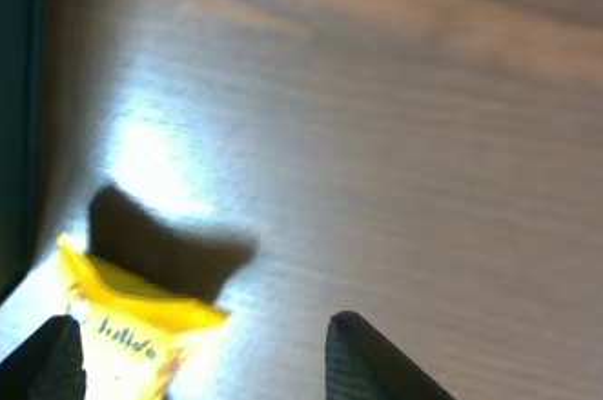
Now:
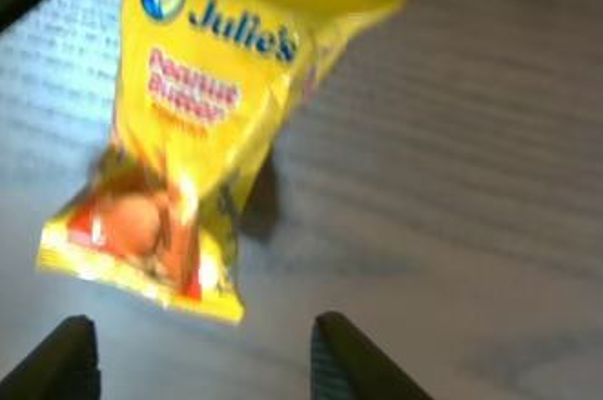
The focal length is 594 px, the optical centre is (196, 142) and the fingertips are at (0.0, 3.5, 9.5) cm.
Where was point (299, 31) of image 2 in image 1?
[159, 340]
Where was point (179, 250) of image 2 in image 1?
out of view
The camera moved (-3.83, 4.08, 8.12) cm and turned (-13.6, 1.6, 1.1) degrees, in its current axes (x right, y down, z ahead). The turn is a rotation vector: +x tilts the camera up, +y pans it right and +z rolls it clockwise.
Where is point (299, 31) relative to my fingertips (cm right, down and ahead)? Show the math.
Match in image 1: (159, 340)
Lens distortion: small
Corrected for the turn = (159, 340) rotated by (13.6, -1.6, -1.1) degrees = (147, 193)
Parallax in y = 193 - 31 = 162 px
Pixels from centre = 193 - 142 = 51 px
Depth = (focal length * move down - pixels from centre * move ahead) / parallax = (594 * 4.08 - 51 * 8.12) / 162 = (2423.52 - 414.12) / 162 = 2009.4 / 162 = 12.4 cm
Right of the camera = (x - centre x) * depth / focal length = (299 - 196) * 12.4 / 594 = 2.2 cm
Down from the camera = (y - centre y) * depth / focal length = (31 - 142) * 12.4 / 594 = -2.3 cm
From the fingertips = (right, down, depth) - fingertips = (2.2, -2.3, 12.4) - (0.0, 3.5, 9.5) = (2.2, -5.8, 2.9) cm
Between the fingers? no
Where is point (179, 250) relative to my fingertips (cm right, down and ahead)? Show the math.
Match in image 1: out of view, so can't triangulate
Depth ~ 15.4 cm
Right of the camera = (x - centre x) * depth / focal length = (179 - 196) * 15.4 / 594 = -0.4 cm
Down from the camera = (y - centre y) * depth / focal length = (250 - 142) * 15.4 / 594 = 2.8 cm
From the fingertips = (right, down, depth) - fingertips = (-0.4, 2.8, 15.4) - (0.0, 3.5, 9.5) = (-0.4, -0.7, 5.9) cm
Between the fingers? no
